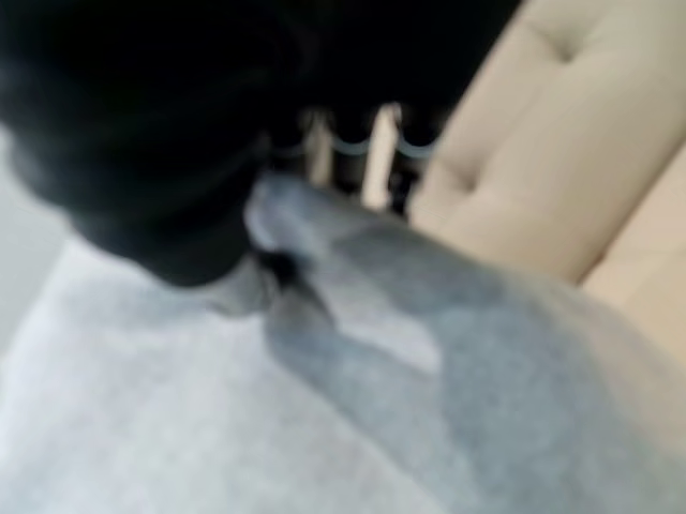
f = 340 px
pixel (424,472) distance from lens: 8 centimeters.
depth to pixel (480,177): 45 centimeters.
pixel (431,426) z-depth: 8 centimeters.
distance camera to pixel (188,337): 10 centimeters.
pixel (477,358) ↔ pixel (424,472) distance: 3 centimeters.
